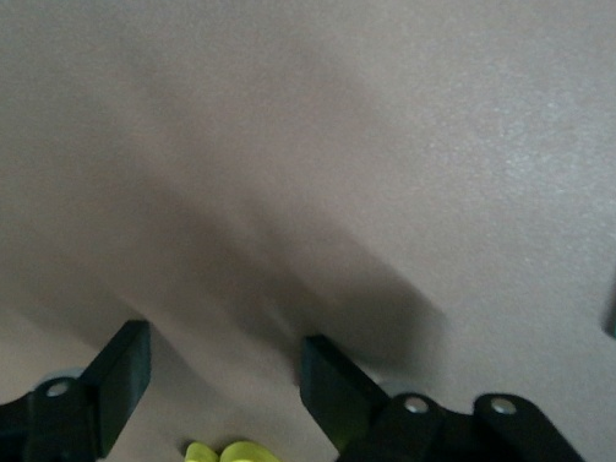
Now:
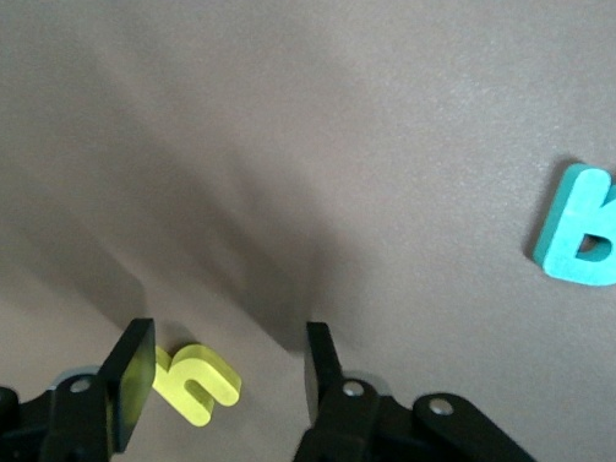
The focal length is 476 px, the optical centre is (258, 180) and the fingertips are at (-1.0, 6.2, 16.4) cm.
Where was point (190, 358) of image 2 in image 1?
[240, 460]
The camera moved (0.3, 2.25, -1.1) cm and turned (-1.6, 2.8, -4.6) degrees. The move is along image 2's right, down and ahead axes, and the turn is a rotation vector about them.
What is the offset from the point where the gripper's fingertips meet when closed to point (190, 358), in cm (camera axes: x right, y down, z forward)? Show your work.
Match in image 1: (240, 460)
Lens distortion: small
Without the rotation = (240, 460) rotated by (1.6, -2.8, 4.6) degrees = (195, 440)
Disparity in y = 440 - 358 = 82 px
Pixels from centre = 440 - 180 = 260 px
Depth = (focal length * move down - pixels from centre * move ahead) / disparity = (476 * 2.25 - 260 * (-1.1)) / 82 = (1071 - (-286)) / 82 = 1357 / 82 = 16.5 cm
Right of the camera = (x - centre x) * depth / focal length = (190 - 258) * 16.5 / 476 = -2.4 cm
Down from the camera = (y - centre y) * depth / focal length = (358 - 180) * 16.5 / 476 = 6.2 cm
Offset = (right, down, depth) - fingertips = (-2.4, 6.2, 16.5) - (-1.0, 6.2, 16.4) = (-1.4, 0.0, 0.1) cm
Between the fingers? yes
